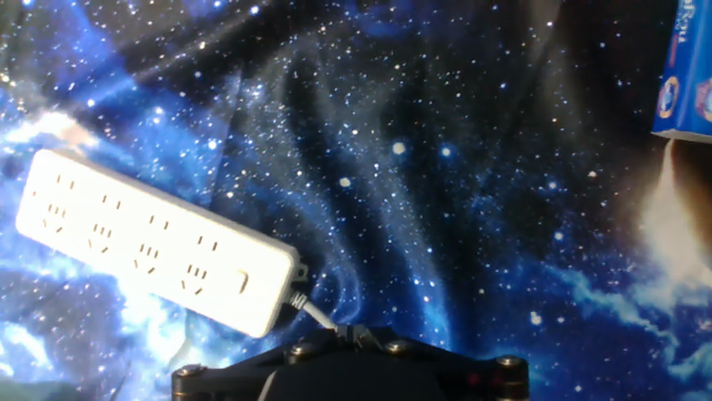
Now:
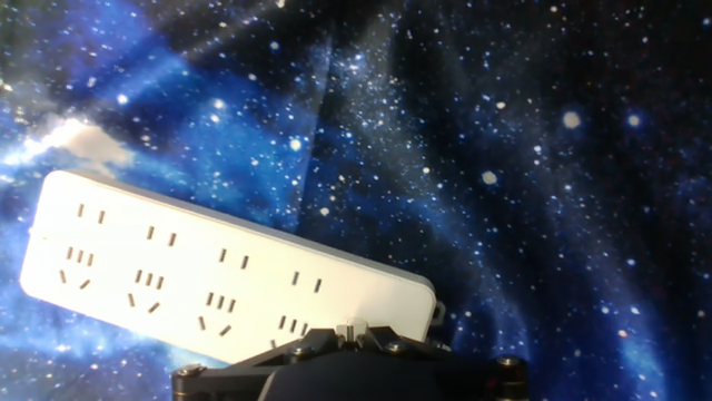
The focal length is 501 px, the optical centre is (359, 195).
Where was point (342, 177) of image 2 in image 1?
[244, 171]
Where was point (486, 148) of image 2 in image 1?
[345, 161]
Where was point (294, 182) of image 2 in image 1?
[209, 171]
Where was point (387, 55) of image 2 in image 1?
[279, 88]
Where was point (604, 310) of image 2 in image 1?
[416, 281]
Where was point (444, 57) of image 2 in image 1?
[319, 93]
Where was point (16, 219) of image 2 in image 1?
[15, 179]
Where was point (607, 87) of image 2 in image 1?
[429, 126]
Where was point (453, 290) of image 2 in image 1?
[315, 258]
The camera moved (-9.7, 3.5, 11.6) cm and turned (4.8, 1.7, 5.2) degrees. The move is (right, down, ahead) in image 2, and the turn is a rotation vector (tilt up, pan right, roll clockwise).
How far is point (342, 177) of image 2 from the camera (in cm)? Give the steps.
Same point in image 1: (244, 171)
Lens distortion: small
With the camera's turn undone = (244, 171) rotated by (-4.8, -1.7, -5.2) degrees = (228, 224)
Shift in x = 228 - 342 = -114 px
Pixels from centre = 228 - 359 = -131 px
Depth = (focal length * move right - pixels from centre * move ahead) / shift = (501 * (-9.7) - (-131) * 11.6) / (-114) = (-4859.7 - (-1519.6)) / (-114) = -3340.1 / (-114) = 29.3 cm
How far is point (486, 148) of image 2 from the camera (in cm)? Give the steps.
Same point in image 1: (345, 161)
Lens distortion: small
With the camera's turn undone = (345, 161) rotated by (-4.8, -1.7, -5.2) degrees = (329, 205)
Shift in x = 329 - 486 = -157 px
Pixels from centre = 329 - 359 = -30 px
Depth = (focal length * move right - pixels from centre * move ahead) / shift = (501 * (-9.7) - (-30) * 11.6) / (-157) = (-4859.7 - (-348)) / (-157) = -4511.7 / (-157) = 28.7 cm
